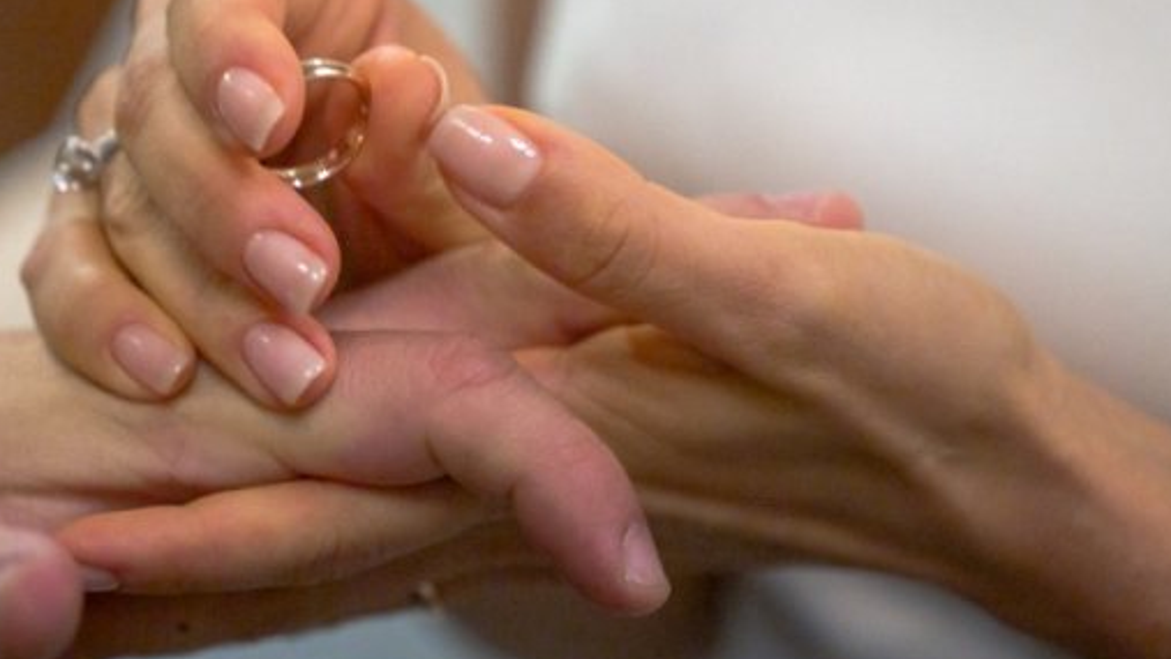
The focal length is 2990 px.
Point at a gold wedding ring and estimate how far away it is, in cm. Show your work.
Pixel: (338, 139)
Edge pixels: (310, 188), (345, 63)
Apparent span = sqrt((345 - 310)^2 + (188 - 63)^2) = 130 px
Actual span ≈ 2.2 cm
Depth = focal length * actual span / apparent span = 2990 * 2.2 / 130 = 50.6 cm
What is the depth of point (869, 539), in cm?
51.3
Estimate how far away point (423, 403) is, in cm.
48.1
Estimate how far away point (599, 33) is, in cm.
62.2
